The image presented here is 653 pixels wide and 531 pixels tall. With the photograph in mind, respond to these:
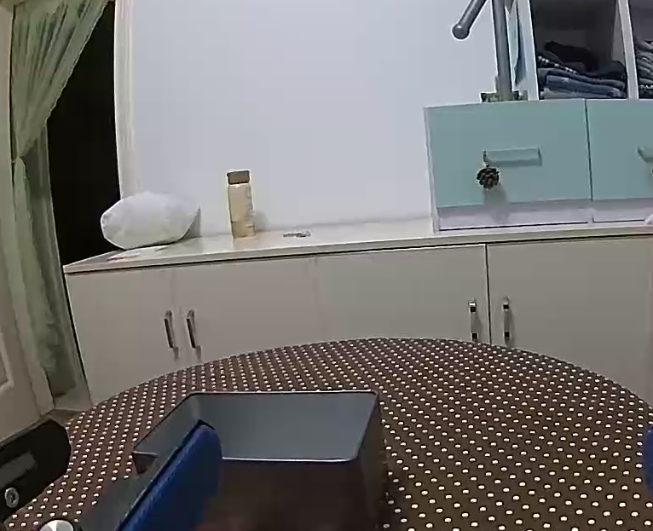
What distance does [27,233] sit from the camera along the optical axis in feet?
7.25

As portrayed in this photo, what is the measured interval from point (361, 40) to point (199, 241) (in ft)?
2.52

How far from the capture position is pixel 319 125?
158.1 cm

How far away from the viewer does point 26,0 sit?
200.8 centimetres

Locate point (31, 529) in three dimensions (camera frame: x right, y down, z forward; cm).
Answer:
(-22.4, 18.3, 30.5)

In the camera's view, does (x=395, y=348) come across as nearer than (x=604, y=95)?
Yes

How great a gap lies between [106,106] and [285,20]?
1.01 metres

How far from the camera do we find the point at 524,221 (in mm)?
1134

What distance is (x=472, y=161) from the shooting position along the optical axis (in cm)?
113.3

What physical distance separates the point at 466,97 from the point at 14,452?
151.0 centimetres

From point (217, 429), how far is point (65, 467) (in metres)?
0.17

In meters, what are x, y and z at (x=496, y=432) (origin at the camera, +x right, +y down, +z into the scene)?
(0.130, 0.132, 0.383)

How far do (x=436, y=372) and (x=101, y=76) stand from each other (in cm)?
216.0

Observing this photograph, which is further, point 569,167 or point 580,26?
point 580,26

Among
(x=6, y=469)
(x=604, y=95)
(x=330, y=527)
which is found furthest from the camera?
(x=604, y=95)

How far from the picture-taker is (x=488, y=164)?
3.696 ft

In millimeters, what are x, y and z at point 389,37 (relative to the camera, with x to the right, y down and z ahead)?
(166, -684, 1480)

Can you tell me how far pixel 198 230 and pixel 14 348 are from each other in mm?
1146

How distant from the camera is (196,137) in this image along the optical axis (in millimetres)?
1705

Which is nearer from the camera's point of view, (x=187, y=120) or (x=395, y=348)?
(x=395, y=348)

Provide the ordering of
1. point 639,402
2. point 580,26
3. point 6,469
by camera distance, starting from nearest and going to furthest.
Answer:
point 6,469, point 639,402, point 580,26

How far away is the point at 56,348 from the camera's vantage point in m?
2.39

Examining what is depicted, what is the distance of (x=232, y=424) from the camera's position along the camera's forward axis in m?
0.32
